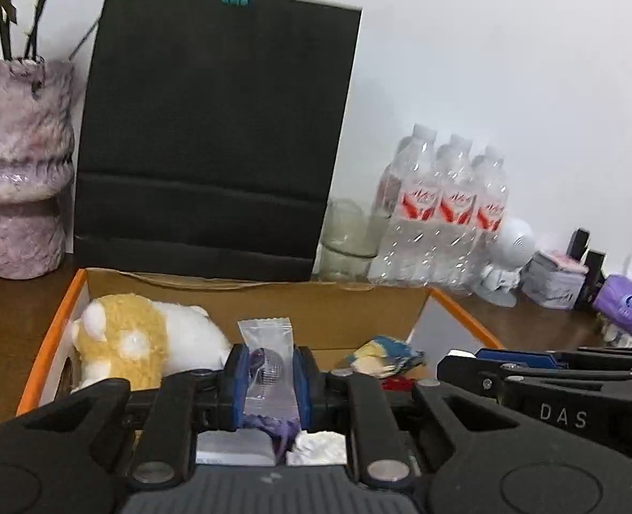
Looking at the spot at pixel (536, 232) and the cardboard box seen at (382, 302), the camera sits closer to the cardboard box seen at (382, 302).
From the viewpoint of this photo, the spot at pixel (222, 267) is 0.41 m away.
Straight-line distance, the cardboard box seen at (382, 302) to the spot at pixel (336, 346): 0.06 m.
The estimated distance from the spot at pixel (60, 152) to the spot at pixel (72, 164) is 0.04 m.
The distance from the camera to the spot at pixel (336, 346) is 0.39 m.
